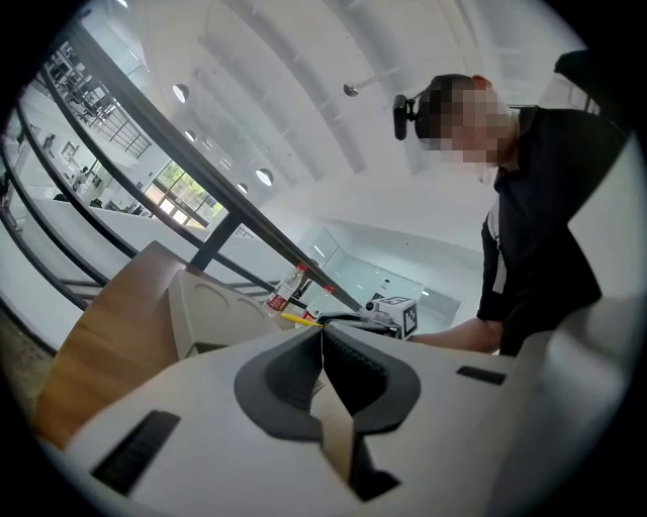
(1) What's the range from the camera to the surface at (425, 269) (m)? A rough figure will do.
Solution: 3.31 m.
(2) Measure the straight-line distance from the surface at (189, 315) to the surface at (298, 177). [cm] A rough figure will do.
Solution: 543 cm.
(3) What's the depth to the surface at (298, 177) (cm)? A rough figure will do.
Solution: 480 cm.
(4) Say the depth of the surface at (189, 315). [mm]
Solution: 159 mm.
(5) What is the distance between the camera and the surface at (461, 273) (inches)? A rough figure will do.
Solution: 107 in.
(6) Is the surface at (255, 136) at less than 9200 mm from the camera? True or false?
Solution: True.
